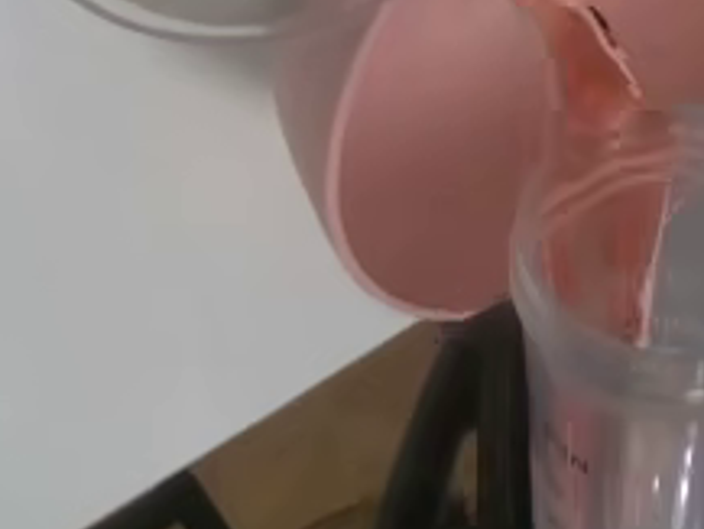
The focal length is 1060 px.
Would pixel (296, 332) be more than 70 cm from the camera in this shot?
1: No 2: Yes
1

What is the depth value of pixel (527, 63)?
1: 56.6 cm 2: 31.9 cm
2

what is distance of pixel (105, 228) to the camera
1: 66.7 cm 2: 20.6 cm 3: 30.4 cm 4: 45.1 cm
3

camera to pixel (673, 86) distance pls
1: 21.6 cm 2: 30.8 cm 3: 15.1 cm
2

